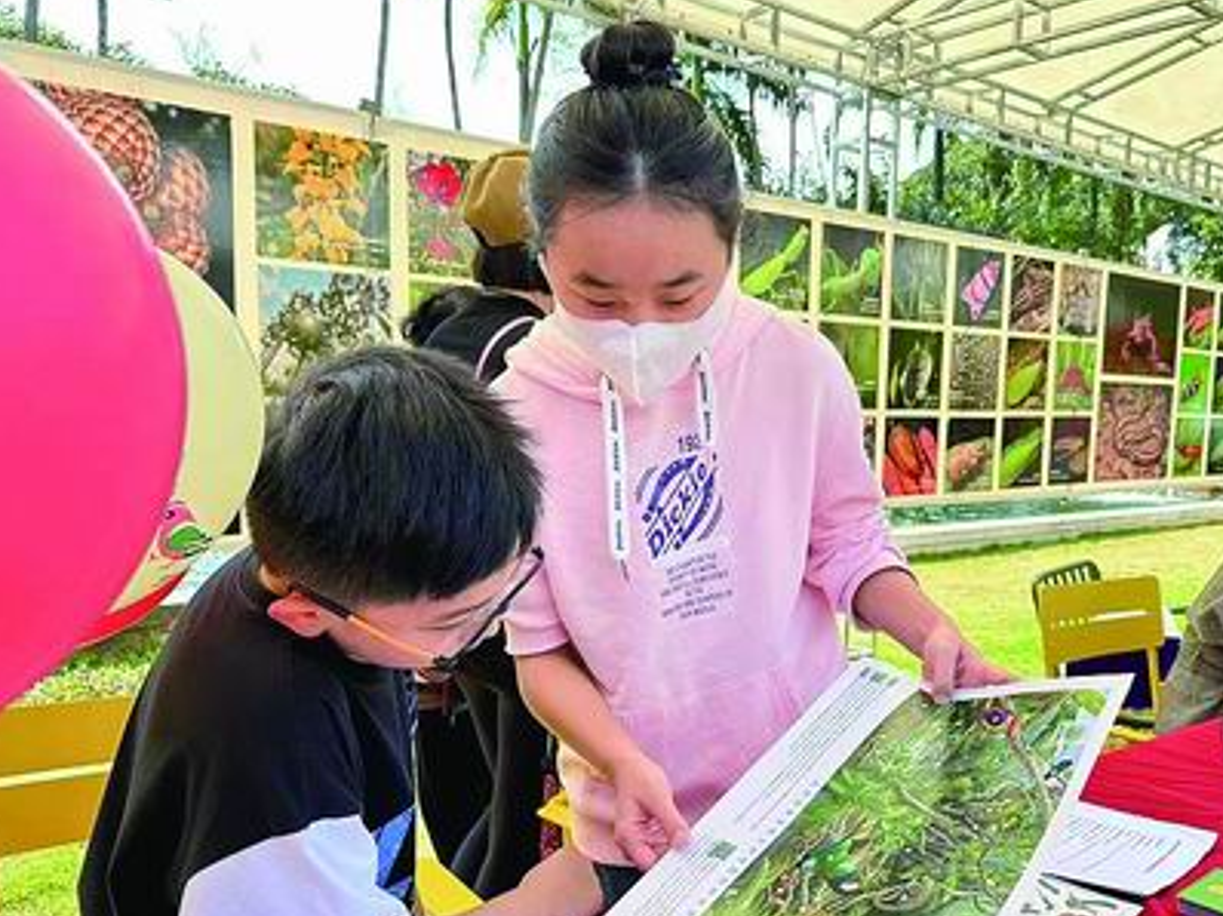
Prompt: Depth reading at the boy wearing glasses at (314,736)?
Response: About 120 centimeters.

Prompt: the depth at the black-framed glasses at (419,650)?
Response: Somewhere near 127 centimeters.

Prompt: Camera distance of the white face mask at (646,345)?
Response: 140 centimeters from the camera.

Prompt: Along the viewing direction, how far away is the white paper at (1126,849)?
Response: Somewhere near 165 centimeters.

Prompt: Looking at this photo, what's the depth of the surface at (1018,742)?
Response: Around 127 centimeters.

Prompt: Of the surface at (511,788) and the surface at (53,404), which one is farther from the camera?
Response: The farther one is the surface at (511,788).

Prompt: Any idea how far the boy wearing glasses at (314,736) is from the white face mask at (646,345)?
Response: It comes to 44 centimeters.

